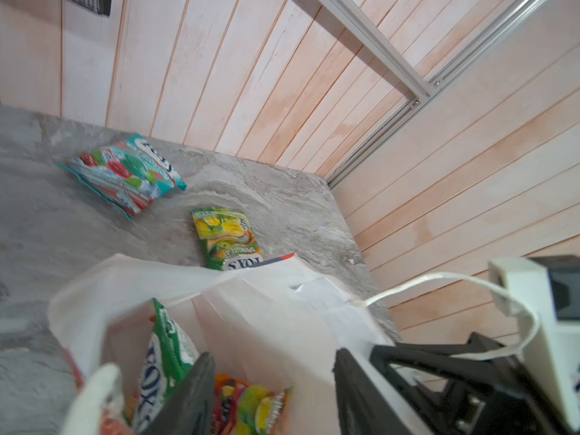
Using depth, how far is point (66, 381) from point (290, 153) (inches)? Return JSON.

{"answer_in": 25.5}

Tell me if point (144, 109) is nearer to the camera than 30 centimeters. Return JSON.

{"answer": false}

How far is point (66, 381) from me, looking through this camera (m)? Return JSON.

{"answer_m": 0.253}

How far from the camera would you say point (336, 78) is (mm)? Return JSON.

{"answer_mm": 592}

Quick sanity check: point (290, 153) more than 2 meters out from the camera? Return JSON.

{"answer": false}

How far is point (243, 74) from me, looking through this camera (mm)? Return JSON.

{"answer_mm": 487}

